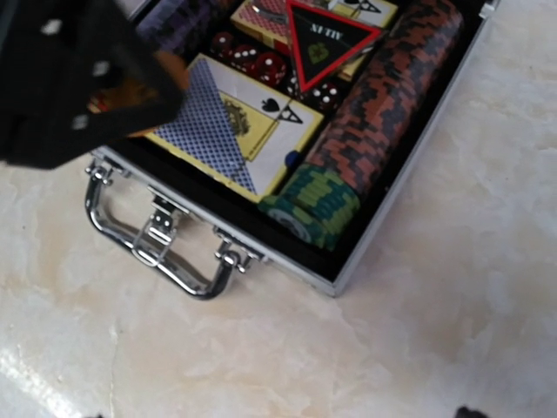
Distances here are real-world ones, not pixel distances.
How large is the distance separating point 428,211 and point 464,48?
102 millimetres

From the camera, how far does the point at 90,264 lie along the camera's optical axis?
0.259m

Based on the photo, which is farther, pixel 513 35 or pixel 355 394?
pixel 513 35

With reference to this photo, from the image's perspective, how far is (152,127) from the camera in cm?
19.3

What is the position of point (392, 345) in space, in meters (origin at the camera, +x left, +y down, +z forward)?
(-0.065, 0.075, 0.233)

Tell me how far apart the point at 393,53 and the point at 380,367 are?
0.174 m

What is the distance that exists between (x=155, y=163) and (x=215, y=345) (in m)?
0.106

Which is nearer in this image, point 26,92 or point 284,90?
point 26,92

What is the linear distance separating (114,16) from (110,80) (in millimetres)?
95

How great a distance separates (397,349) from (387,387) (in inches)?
0.83

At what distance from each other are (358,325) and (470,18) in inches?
7.87

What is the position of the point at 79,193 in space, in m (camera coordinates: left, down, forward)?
(0.126, -0.010, 0.273)

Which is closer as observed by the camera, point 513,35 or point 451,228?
point 451,228

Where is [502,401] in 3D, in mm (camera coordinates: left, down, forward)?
(-127, 107, 219)

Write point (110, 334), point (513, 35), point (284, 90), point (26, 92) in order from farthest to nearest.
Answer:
point (513, 35) > point (284, 90) > point (110, 334) > point (26, 92)

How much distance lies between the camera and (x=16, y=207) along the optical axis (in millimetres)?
274

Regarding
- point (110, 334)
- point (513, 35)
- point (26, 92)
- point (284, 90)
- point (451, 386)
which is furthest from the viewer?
point (513, 35)

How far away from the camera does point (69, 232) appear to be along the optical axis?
0.872ft

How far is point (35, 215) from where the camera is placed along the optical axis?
271 mm

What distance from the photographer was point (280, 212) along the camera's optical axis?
21.6cm

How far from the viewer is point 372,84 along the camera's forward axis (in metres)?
0.233

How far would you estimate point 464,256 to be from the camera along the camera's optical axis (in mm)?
245

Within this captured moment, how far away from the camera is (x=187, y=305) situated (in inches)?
9.75
